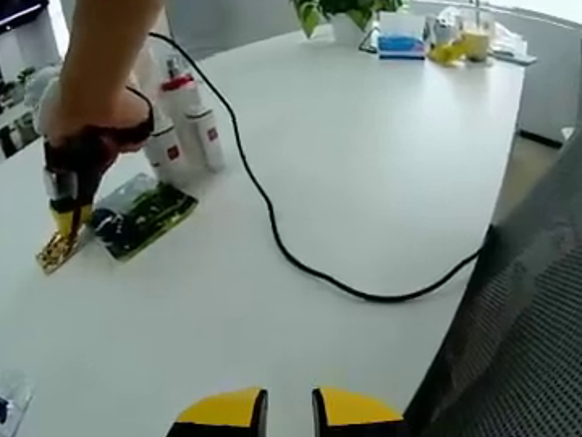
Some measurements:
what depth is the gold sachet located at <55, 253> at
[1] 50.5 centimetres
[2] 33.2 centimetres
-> 2
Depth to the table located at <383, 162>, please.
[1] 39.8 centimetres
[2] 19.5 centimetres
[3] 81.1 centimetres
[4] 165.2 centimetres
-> 1
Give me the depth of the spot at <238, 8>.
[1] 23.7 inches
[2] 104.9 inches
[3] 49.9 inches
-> 2
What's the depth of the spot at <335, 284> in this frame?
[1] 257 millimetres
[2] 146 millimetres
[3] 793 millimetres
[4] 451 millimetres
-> 1
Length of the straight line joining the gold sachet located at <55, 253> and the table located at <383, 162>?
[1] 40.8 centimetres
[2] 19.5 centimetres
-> 1
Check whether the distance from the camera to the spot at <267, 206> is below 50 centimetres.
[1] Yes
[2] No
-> 1
